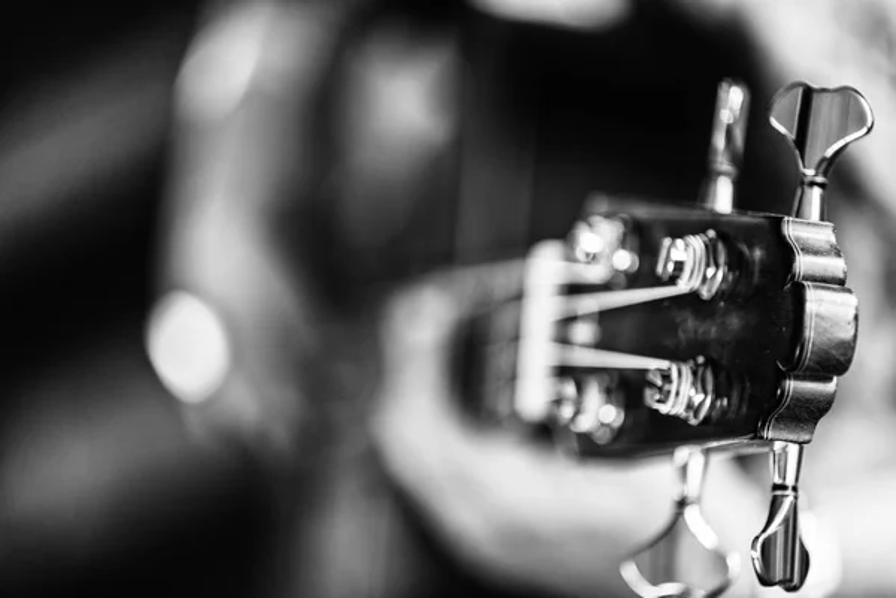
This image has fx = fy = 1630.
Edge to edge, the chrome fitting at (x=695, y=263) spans 0.020 metres.
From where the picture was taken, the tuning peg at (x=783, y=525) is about 0.481 metres away.
